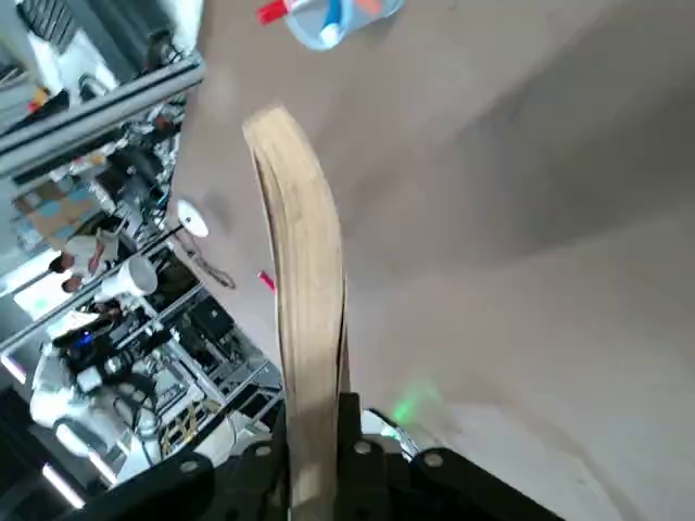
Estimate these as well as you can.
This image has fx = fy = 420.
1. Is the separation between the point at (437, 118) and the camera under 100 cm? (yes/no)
Yes
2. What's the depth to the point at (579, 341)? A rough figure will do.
That's 55 cm.
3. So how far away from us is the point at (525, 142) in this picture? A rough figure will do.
That's 43 cm.
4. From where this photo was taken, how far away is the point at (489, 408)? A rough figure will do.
That's 82 cm.
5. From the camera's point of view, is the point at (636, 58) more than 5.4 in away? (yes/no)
Yes
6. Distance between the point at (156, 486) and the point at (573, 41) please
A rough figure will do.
My estimate is 42 cm.
